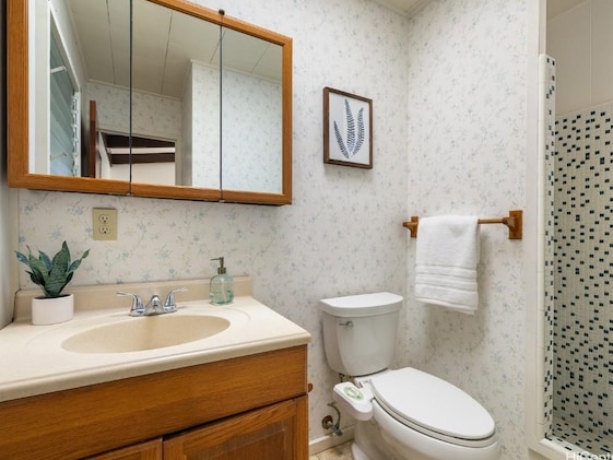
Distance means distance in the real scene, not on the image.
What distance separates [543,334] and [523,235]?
38 centimetres

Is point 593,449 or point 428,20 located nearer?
point 593,449

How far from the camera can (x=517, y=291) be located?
124 centimetres

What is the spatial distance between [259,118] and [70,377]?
105cm

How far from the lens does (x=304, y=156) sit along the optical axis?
56.6 inches

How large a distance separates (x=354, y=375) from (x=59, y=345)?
110 centimetres

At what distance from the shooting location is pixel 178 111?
1116mm

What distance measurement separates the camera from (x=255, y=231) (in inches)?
51.8

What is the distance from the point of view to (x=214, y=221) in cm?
124

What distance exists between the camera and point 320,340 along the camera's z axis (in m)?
1.48

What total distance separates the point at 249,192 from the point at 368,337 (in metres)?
0.82

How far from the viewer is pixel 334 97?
150cm

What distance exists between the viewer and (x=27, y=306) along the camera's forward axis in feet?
3.03

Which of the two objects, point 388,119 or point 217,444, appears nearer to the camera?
point 217,444

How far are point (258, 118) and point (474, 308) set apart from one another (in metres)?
1.22

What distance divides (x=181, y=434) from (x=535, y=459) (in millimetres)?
1323

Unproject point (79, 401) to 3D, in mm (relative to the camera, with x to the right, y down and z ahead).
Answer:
(-430, 325, 574)

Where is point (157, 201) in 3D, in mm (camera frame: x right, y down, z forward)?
(-557, -107, 1137)

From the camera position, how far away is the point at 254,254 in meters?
1.31

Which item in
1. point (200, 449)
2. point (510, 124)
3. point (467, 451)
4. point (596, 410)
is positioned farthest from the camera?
point (596, 410)

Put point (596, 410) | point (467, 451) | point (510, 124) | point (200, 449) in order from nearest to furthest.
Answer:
point (200, 449) → point (467, 451) → point (510, 124) → point (596, 410)

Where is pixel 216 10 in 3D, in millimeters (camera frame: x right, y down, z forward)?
(-353, -865, 1195)

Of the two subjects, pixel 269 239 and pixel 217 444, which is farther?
pixel 269 239
